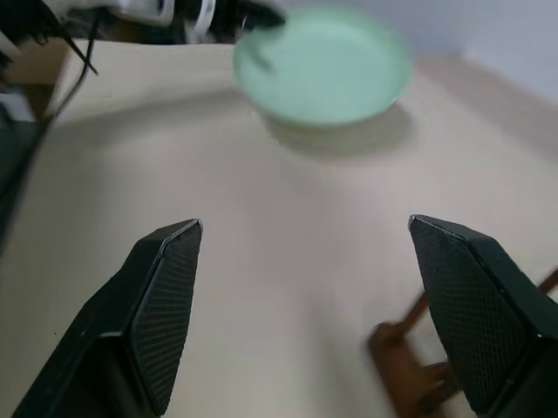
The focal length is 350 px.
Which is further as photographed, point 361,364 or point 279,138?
point 279,138

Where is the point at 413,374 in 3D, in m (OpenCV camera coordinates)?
(0.082, 0.097, 0.199)

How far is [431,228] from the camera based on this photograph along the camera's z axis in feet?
0.290

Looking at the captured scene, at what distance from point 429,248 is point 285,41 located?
1.302 ft

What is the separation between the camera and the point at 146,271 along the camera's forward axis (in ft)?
0.219

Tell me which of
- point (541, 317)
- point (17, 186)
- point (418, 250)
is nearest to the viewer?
point (541, 317)

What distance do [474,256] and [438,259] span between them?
14mm

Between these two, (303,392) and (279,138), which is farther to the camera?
(279,138)

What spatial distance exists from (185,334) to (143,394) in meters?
0.022

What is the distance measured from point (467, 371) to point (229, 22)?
386 mm

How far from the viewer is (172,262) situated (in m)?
0.075

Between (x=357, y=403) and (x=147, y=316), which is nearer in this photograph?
(x=147, y=316)

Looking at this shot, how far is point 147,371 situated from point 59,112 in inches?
17.13

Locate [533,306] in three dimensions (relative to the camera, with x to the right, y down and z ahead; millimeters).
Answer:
(45, 17, 59)

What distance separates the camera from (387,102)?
0.373 meters

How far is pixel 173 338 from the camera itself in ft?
0.244

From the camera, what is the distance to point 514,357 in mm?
59

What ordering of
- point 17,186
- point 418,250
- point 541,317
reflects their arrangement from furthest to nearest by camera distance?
point 17,186 → point 418,250 → point 541,317

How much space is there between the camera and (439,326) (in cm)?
8.4

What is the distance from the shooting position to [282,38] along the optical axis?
16.52 inches

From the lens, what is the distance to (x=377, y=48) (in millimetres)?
424

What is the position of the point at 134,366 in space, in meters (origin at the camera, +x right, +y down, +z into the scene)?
(-0.024, 0.027, 0.059)

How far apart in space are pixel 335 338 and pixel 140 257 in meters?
0.191
